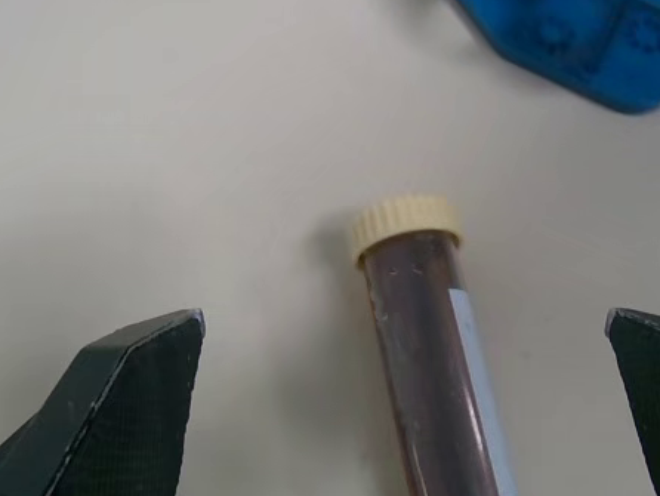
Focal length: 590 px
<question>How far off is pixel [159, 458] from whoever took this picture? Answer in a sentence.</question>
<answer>Seen from the camera, pixel [159, 458] lies at a depth of 0.079 meters.</answer>
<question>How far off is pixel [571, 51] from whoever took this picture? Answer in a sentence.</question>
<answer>Seen from the camera, pixel [571, 51] lies at a depth of 0.202 meters.</answer>
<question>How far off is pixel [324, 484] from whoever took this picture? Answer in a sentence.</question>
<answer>Seen from the camera, pixel [324, 484] lies at a depth of 0.153 meters.</answer>
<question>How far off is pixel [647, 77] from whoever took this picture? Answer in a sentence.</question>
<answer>Seen from the camera, pixel [647, 77] lies at a depth of 0.201 meters.</answer>
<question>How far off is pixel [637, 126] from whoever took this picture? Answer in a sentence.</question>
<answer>Seen from the camera, pixel [637, 126] lies at a depth of 0.202 meters.</answer>
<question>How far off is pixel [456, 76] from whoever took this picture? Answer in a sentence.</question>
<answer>Seen from the camera, pixel [456, 76] lies at a depth of 0.215 meters.</answer>
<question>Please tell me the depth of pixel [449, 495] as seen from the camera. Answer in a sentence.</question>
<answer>Pixel [449, 495] sits 0.135 meters from the camera.</answer>
